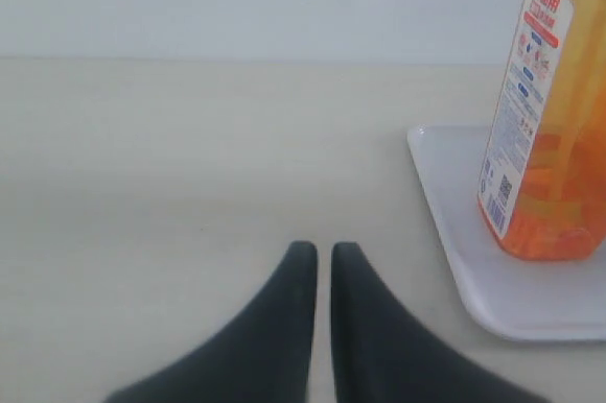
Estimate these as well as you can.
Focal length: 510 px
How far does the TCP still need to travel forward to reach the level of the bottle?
Approximately 196mm.

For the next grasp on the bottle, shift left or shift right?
Right.

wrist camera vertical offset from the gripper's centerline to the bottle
Up 5mm.

